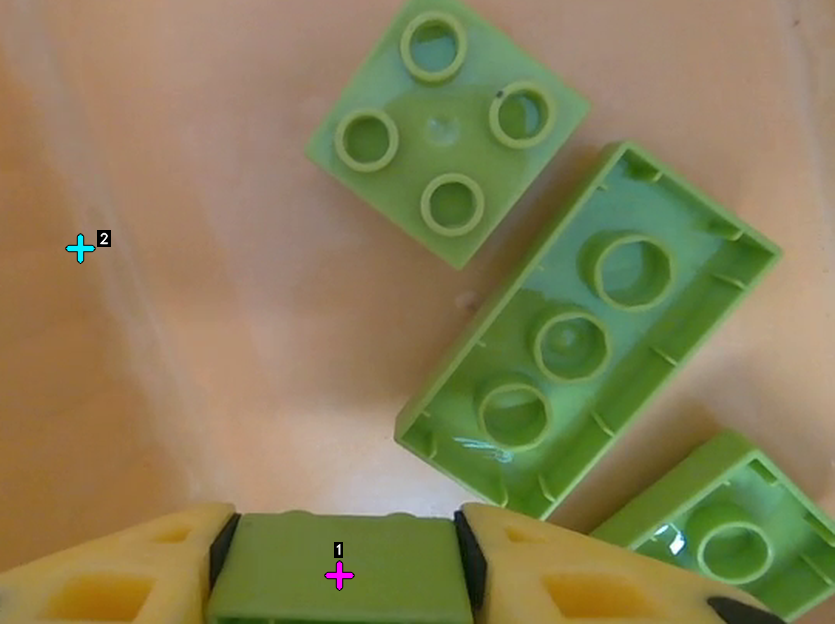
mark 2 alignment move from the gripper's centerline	Left by 5.2 centimeters, up by 3.1 centimeters.
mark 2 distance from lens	11.7 centimeters.
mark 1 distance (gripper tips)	1.7 centimeters.
